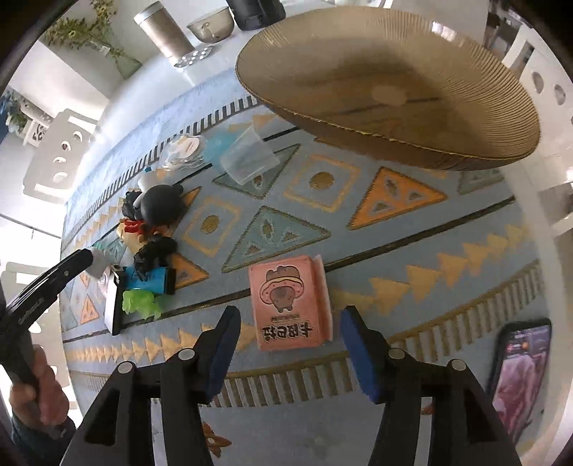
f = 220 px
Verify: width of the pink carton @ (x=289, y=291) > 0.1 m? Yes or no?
No
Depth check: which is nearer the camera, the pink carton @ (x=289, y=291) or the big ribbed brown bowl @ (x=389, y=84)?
The pink carton
